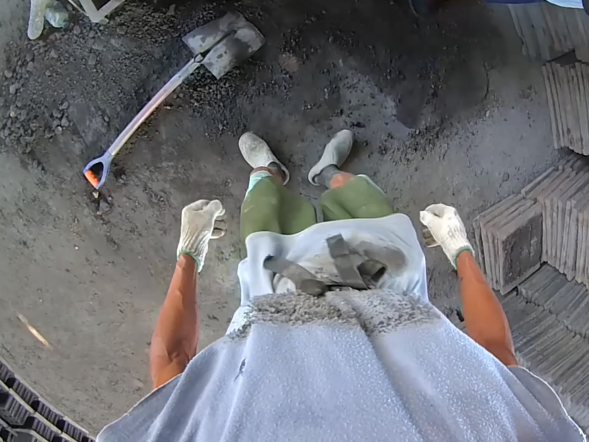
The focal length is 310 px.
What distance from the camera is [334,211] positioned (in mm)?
658

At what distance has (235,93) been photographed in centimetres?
110.5

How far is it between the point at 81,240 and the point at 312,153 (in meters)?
1.143

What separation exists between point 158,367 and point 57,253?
128.3cm

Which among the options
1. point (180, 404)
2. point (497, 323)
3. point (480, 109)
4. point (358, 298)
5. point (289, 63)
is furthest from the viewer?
point (480, 109)

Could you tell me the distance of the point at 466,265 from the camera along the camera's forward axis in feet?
1.594

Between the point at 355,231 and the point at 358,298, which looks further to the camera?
the point at 355,231

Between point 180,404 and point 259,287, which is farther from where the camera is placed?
point 259,287

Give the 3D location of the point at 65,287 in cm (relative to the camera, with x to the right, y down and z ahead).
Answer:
(-119.5, 35.3, 124.5)

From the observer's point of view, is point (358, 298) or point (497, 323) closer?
point (358, 298)

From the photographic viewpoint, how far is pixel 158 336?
0.385 m

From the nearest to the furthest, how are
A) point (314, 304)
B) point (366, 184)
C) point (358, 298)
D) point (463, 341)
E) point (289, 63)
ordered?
point (463, 341) < point (314, 304) < point (358, 298) < point (366, 184) < point (289, 63)

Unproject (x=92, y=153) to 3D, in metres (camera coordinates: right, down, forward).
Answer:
(-0.868, -0.284, 1.083)

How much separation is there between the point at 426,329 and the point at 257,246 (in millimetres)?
320

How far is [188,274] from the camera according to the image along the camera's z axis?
0.485 metres

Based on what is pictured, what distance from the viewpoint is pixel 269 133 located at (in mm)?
1174

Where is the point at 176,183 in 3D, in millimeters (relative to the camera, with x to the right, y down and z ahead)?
(-495, -156, 1208)

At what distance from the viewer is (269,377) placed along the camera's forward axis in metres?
0.209

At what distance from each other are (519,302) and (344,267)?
151.7 centimetres

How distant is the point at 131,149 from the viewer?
3.616ft

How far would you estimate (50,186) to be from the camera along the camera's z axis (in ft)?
3.540

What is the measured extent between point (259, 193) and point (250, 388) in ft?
1.636

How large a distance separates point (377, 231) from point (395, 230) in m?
0.038
